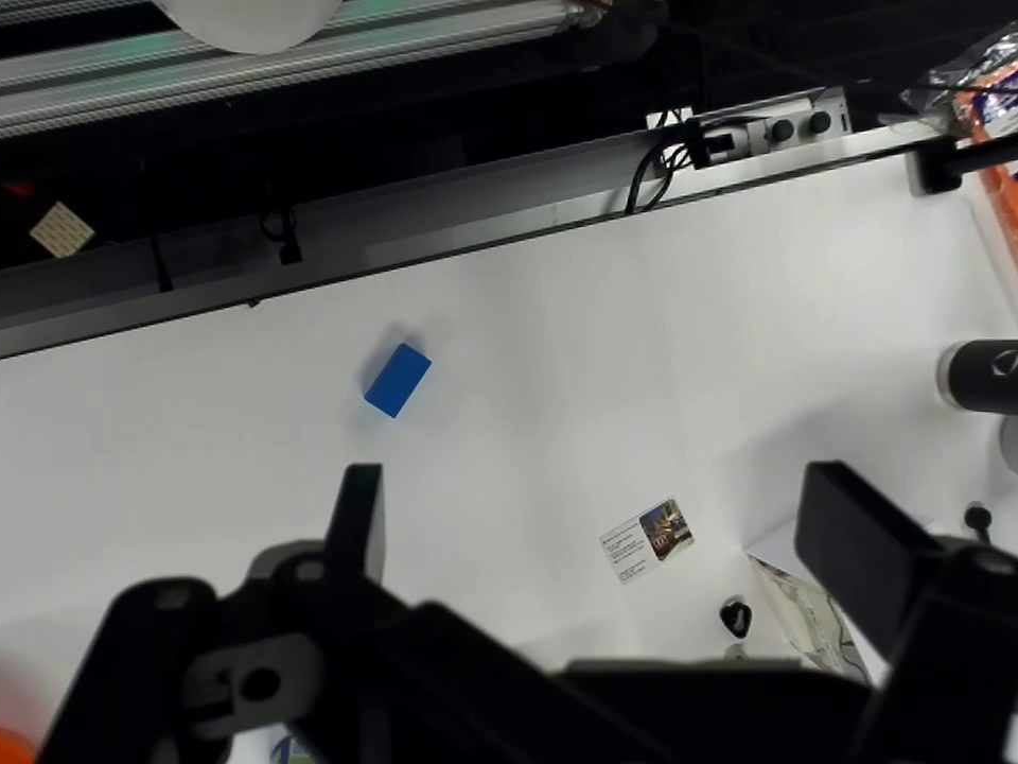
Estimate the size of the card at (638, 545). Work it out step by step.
Physical size ≈ 8.2 cm
Edge pixels: (611, 561), (684, 520)
Size in the image = sqrt((684 - 611)^2 + (561 - 520)^2) = 84 px
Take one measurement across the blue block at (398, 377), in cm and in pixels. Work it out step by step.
Physical size ≈ 6.0 cm
Edge pixels: (378, 408), (416, 351)
Size in the image = sqrt((416 - 378)^2 + (408 - 351)^2) = 69 px
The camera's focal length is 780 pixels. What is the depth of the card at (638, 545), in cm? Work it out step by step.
Distance from the camera = focal length * physical size / size in the image = 780 * 8.2 / 84 = 76.1 cm
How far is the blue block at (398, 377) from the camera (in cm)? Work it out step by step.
Distance from the camera = focal length * physical size / size in the image = 780 * 6.0 / 69 = 67.8 cm
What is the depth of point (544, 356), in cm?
71.7
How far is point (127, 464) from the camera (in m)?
0.672
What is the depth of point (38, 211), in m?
1.299
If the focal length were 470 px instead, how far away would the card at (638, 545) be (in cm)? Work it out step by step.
Distance from the camera = focal length * physical size / size in the image = 470 * 8.2 / 84 = 45.9 cm
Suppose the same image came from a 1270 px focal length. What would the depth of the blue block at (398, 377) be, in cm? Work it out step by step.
Distance from the camera = focal length * physical size / size in the image = 1270 * 6.0 / 69 = 110.4 cm
